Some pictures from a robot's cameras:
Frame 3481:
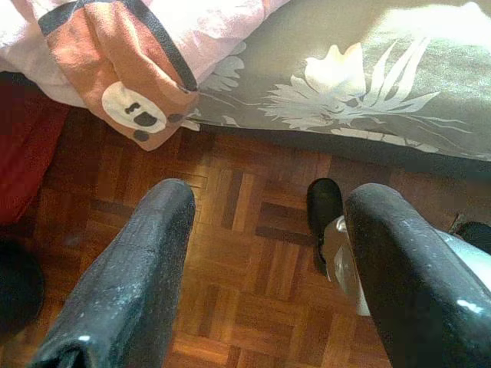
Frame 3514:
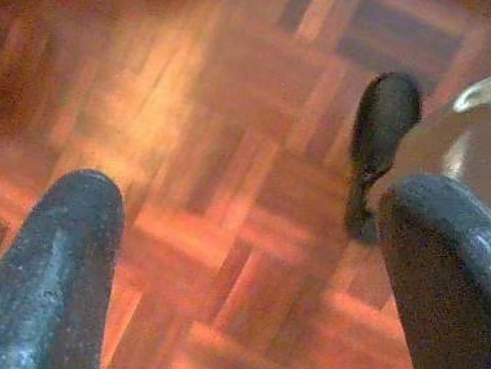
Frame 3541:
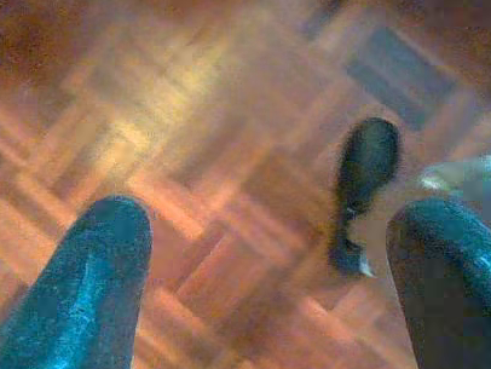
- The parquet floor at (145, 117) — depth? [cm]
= 62.8
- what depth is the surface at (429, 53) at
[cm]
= 60.9
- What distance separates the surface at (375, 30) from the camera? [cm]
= 61.1
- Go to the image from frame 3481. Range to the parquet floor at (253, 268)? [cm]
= 69.0
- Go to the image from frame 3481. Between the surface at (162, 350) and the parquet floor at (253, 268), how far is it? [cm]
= 63.9
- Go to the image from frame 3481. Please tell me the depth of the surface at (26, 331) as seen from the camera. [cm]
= 74.4
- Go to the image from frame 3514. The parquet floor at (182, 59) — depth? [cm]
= 62.4
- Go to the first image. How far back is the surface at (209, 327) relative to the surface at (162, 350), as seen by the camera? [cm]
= 63.2
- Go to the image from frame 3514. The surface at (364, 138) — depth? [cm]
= 61.1
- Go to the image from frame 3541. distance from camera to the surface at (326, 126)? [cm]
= 61.8
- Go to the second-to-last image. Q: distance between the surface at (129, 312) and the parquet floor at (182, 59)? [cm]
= 32.9
